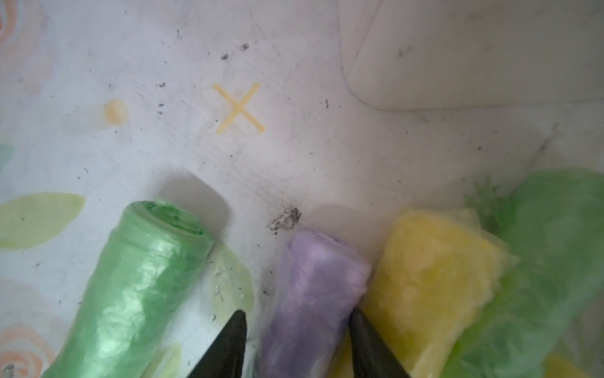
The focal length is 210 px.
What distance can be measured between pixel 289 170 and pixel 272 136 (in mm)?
19

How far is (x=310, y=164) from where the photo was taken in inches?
4.36

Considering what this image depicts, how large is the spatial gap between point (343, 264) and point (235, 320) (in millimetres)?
48

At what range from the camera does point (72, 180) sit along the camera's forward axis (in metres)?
0.108

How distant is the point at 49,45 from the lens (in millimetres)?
106

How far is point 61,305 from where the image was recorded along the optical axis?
0.360 feet

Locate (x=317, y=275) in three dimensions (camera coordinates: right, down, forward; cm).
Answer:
(0.8, 2.8, 8.1)

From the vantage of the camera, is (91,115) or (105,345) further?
(91,115)

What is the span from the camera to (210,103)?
0.357ft

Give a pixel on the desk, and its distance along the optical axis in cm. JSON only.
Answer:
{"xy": [294, 98], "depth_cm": 11.0}

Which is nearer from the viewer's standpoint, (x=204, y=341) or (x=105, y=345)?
(x=105, y=345)

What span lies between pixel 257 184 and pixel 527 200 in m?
0.127

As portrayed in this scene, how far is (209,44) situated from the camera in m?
0.108

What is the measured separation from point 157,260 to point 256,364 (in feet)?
0.184

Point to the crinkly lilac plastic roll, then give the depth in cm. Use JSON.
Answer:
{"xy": [313, 287], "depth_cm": 8.1}

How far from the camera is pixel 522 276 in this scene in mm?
86

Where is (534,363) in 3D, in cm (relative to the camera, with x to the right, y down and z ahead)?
(9.8, 6.3, 8.6)

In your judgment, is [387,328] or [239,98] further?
[239,98]

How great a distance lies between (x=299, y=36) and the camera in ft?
0.356
